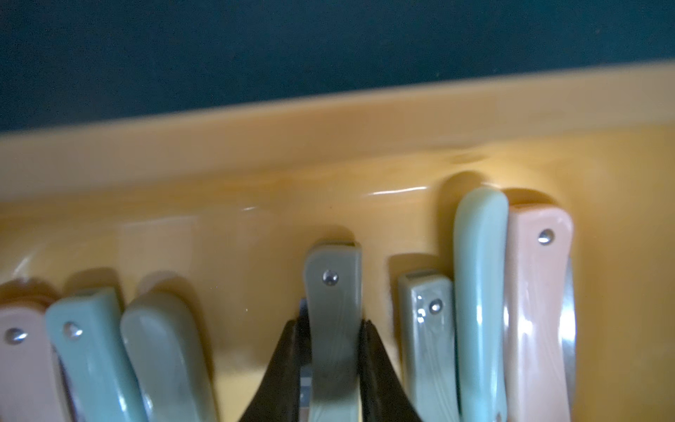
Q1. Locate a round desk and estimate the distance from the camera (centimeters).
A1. Not in view

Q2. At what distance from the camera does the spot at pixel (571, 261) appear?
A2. 9 cm

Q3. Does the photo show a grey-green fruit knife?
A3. Yep

